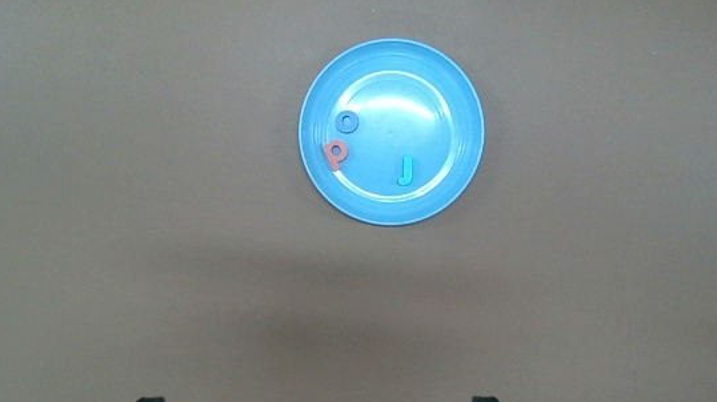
> Can you tell how far the blue plate at (392, 128) is from the camera?
A: 4447 mm
B: 2238 mm
C: 566 mm
D: 1126 mm
C
> is the blue plate at (392, 128) over 400 mm wide
A: Yes
B: No
B
